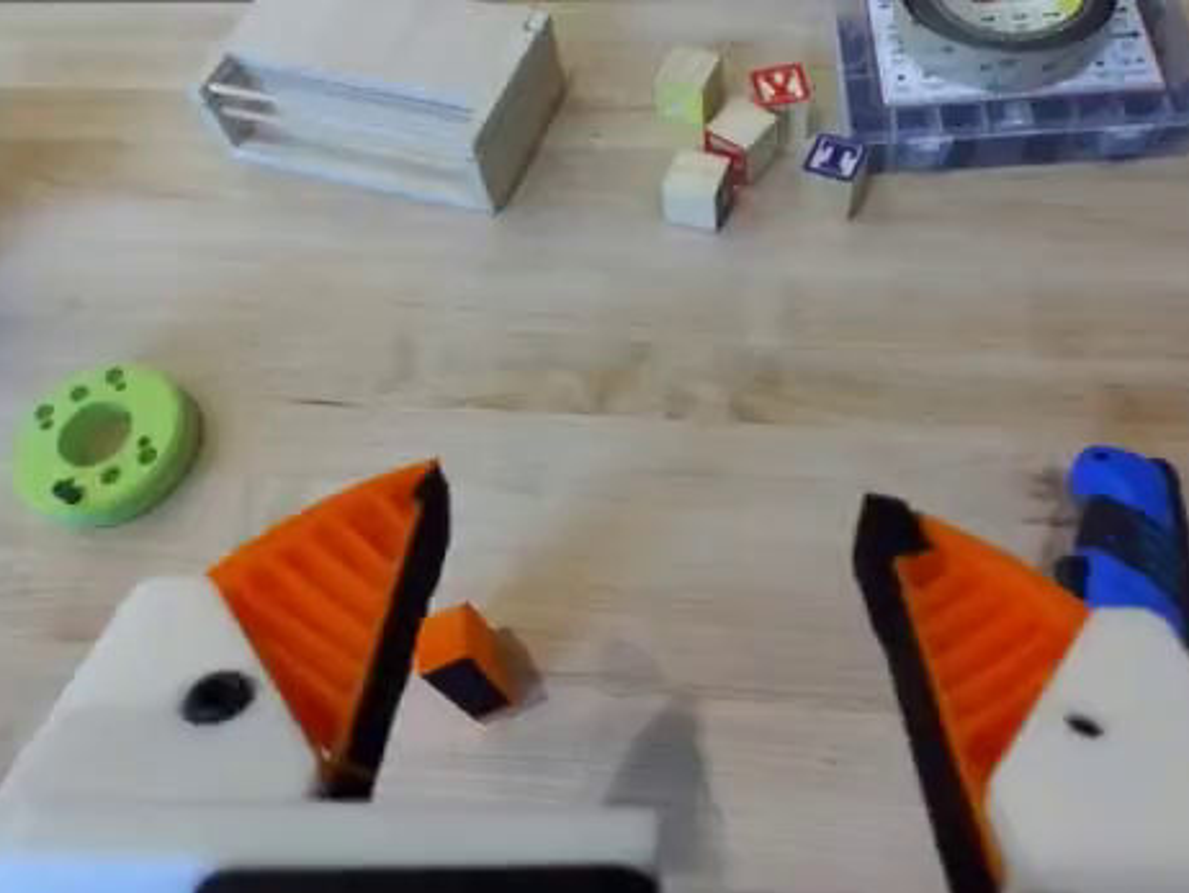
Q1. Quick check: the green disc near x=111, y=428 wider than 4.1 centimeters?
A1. Yes.

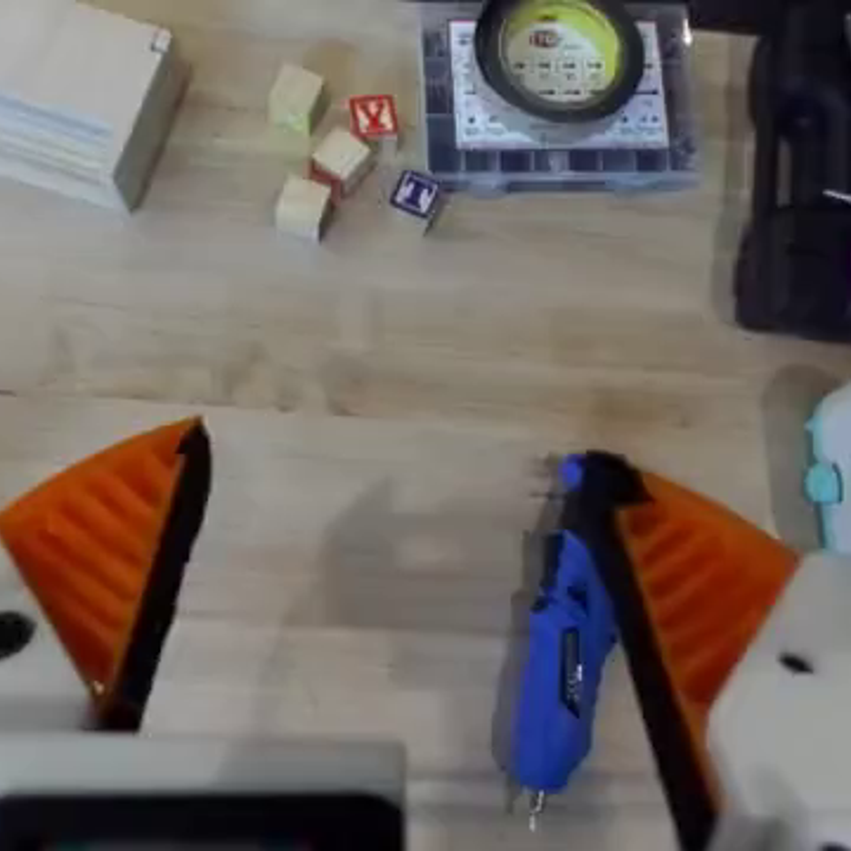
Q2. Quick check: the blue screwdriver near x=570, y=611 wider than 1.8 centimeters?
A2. Yes.

